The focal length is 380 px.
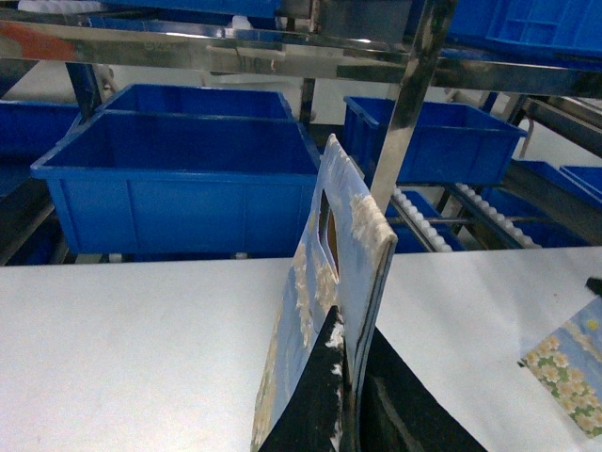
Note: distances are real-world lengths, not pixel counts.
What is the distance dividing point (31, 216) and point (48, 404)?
0.511 m

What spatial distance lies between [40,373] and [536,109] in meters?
1.453

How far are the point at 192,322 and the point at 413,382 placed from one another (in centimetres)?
52.4

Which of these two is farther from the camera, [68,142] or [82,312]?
[68,142]

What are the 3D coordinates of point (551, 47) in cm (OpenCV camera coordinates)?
(30.2, -23.4, 47.6)

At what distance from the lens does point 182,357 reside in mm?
505

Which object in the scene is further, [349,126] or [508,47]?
[349,126]

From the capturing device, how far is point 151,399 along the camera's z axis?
1.508 feet

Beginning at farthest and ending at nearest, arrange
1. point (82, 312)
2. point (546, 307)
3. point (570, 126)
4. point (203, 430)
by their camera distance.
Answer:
point (570, 126)
point (546, 307)
point (82, 312)
point (203, 430)

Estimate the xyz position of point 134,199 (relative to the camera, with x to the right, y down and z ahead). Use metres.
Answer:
(-0.292, -0.056, 0.619)

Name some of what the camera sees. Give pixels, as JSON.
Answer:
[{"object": "bag", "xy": [339, 255]}]

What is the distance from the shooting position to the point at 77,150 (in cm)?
70.2

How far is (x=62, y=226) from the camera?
2.043 ft

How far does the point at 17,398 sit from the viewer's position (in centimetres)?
44.2

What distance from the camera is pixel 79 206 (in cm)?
61.0

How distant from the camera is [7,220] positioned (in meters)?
0.721

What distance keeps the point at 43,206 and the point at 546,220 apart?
1.282 metres

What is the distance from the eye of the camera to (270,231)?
702 millimetres
